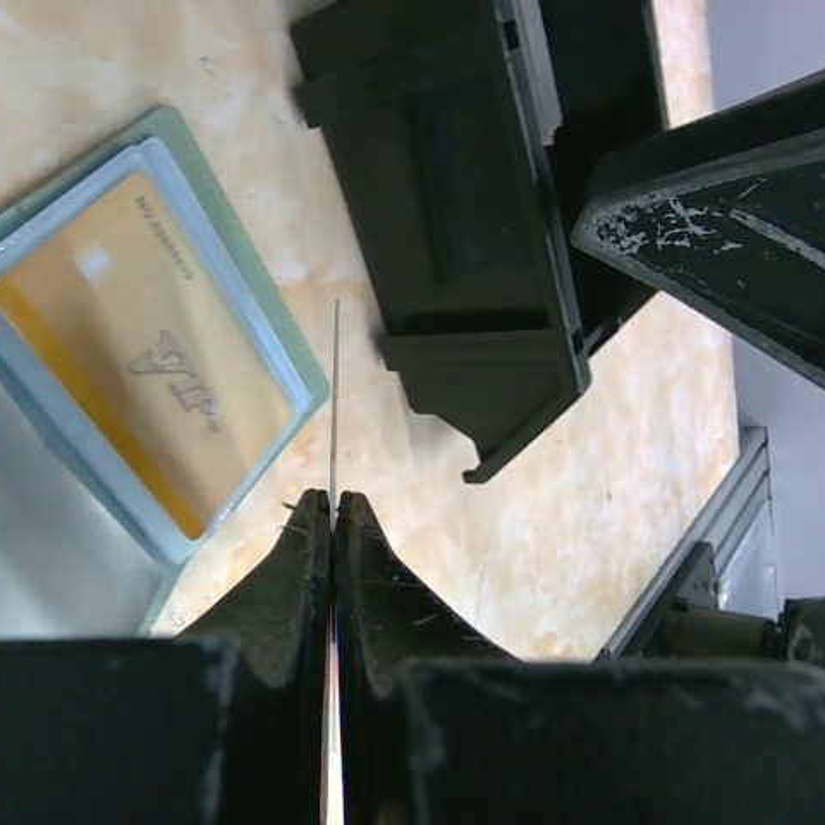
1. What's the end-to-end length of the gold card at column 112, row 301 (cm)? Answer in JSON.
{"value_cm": 8.4}
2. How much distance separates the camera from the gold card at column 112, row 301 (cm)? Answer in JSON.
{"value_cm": 18.4}
